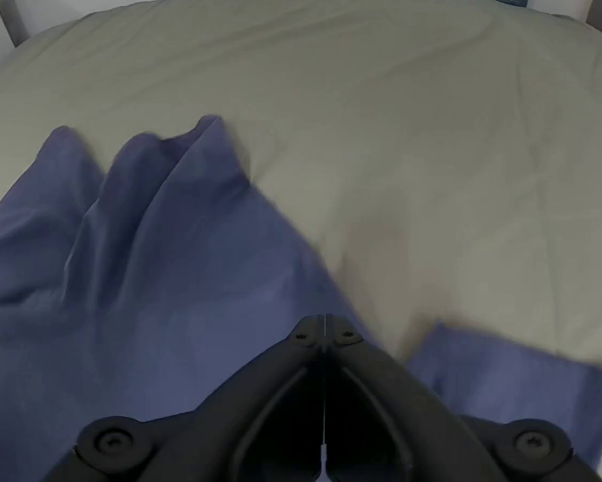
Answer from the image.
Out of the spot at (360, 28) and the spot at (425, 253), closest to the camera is the spot at (425, 253).
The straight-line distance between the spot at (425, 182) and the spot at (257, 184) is 136 millimeters.
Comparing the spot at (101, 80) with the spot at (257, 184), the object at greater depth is the spot at (101, 80).
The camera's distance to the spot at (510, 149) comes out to 235 millimeters.
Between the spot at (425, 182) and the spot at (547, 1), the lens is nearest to the spot at (425, 182).
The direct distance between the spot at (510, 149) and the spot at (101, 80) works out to 558 millimeters.
